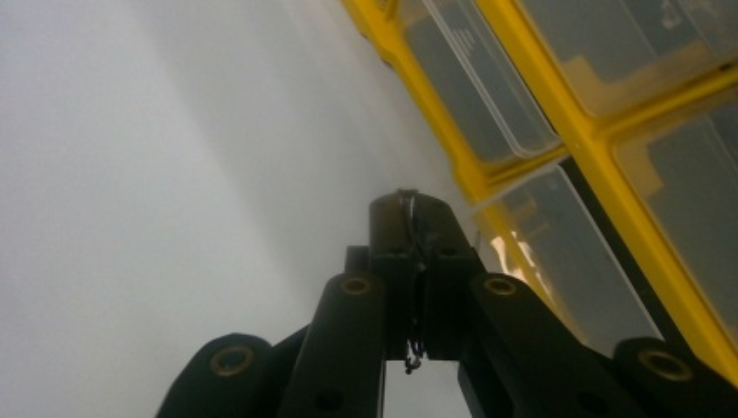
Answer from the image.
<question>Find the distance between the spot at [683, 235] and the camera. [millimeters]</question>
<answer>Approximately 135 mm</answer>
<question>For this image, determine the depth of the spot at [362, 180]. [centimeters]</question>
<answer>Approximately 25.2 cm</answer>
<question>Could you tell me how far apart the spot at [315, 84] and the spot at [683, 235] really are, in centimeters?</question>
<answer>Approximately 21.3 cm</answer>
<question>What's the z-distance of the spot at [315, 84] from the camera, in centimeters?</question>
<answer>Approximately 25.5 cm</answer>
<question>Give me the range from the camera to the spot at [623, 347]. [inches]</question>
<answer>Approximately 2.4 in</answer>
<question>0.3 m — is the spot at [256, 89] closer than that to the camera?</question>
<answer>Yes</answer>
